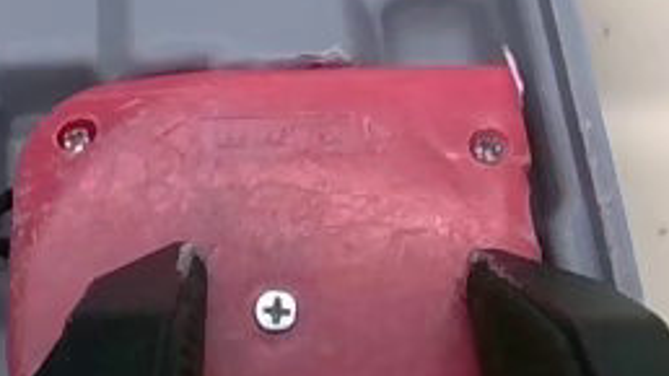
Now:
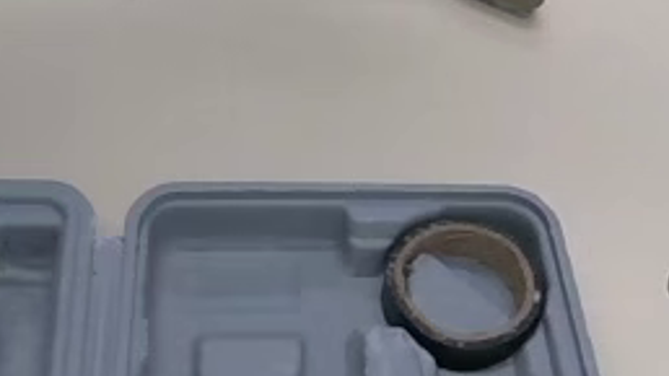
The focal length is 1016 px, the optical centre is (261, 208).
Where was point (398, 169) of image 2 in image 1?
out of view
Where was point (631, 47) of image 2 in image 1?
out of view
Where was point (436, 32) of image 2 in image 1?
out of view
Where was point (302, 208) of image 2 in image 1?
out of view
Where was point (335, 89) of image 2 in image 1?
out of view
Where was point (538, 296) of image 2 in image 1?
out of view
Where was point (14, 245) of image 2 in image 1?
out of view
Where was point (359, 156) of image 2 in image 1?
out of view
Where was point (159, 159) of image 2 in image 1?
out of view
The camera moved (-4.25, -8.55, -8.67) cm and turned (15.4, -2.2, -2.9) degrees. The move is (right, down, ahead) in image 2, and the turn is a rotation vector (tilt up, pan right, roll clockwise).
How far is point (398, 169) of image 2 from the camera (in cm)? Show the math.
Match in image 1: out of view, so can't triangulate
Estimated depth ≈ 31.1 cm
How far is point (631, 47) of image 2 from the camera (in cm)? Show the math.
Match in image 1: out of view, so can't triangulate
Estimated depth ≈ 34.9 cm
